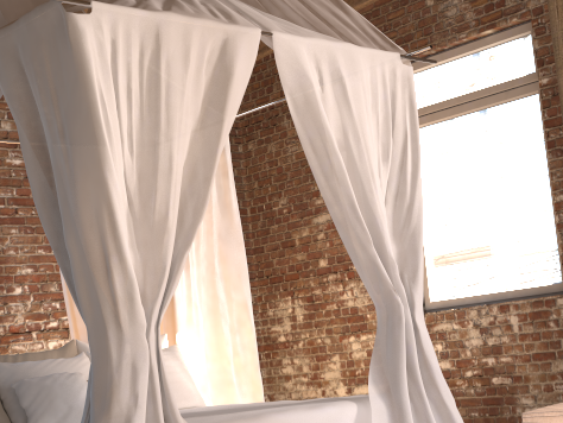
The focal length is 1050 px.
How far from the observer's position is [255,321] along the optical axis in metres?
8.68

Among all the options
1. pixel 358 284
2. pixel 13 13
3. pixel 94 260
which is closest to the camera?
pixel 94 260

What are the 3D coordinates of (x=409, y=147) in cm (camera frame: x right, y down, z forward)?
(60, -30, 492)

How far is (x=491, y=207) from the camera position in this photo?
275 inches

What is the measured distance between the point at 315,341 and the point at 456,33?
2640mm

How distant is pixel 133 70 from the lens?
13.3 feet

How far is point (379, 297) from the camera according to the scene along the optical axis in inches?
189

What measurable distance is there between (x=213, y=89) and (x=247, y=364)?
2273mm

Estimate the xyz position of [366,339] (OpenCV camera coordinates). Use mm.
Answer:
(631, 947, 7753)

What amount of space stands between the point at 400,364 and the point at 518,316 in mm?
2220

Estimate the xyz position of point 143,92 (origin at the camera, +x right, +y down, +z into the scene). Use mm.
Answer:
(-510, -446, 4081)

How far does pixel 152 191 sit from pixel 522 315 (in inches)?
134

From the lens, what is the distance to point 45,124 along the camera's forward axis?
160 inches

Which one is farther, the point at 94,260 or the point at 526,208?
the point at 526,208

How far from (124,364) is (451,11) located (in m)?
4.19

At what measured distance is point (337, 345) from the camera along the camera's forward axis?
7.99 metres

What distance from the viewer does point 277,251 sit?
854 cm

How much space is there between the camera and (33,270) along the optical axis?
7.54 metres

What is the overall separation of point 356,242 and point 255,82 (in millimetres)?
4260

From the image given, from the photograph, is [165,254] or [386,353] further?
[386,353]

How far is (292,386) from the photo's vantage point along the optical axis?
27.5 feet

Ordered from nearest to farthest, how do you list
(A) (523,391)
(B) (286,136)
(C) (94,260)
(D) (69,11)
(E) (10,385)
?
1. (C) (94,260)
2. (D) (69,11)
3. (E) (10,385)
4. (A) (523,391)
5. (B) (286,136)

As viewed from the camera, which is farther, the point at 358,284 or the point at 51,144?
the point at 358,284
